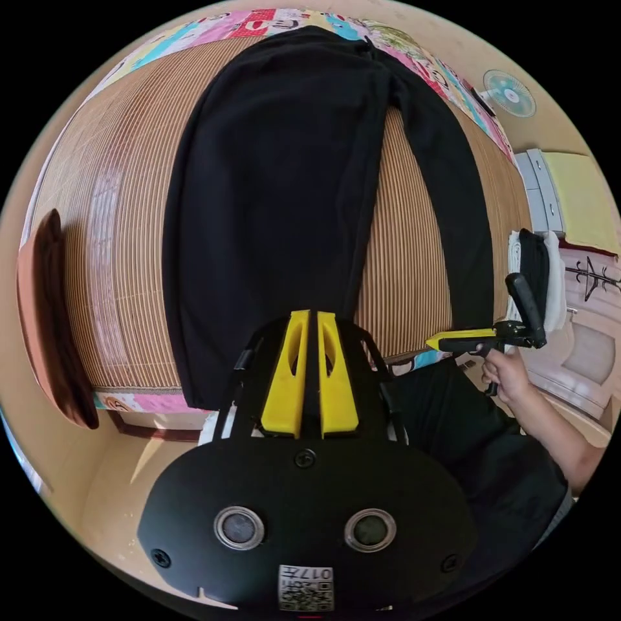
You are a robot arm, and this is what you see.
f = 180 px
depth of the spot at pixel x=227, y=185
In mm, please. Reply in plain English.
From where the picture was taken, the spot at pixel x=227, y=185 is about 168 mm away.
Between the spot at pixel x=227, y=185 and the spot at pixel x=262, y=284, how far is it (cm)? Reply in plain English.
distance from the spot at pixel x=262, y=284 to the spot at pixel x=227, y=185 is roughly 13.1 cm
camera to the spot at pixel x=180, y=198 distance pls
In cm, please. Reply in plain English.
The z-distance from the camera to the spot at pixel x=180, y=198 is 15.7 cm.
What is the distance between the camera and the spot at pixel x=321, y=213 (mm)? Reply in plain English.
From the lens, the spot at pixel x=321, y=213 is about 205 mm away.
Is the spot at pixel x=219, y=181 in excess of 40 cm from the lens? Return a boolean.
False
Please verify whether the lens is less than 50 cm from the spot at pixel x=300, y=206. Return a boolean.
True
